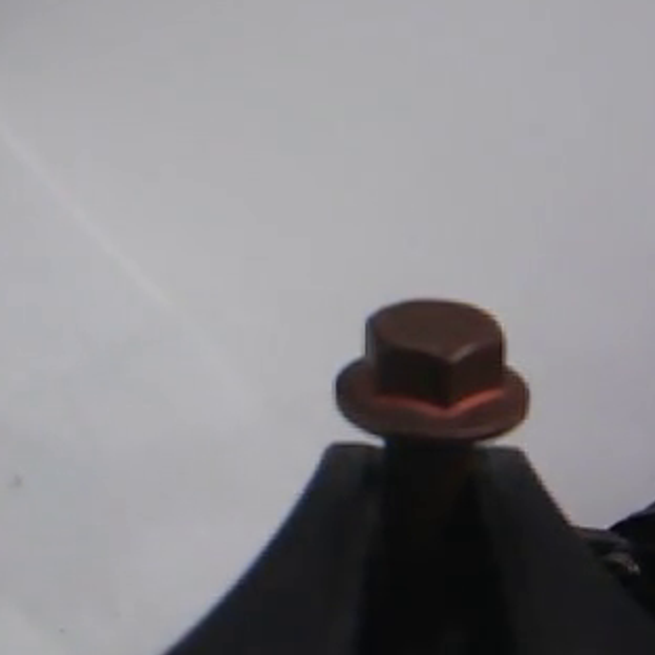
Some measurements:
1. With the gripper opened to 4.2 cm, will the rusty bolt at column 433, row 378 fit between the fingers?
Yes
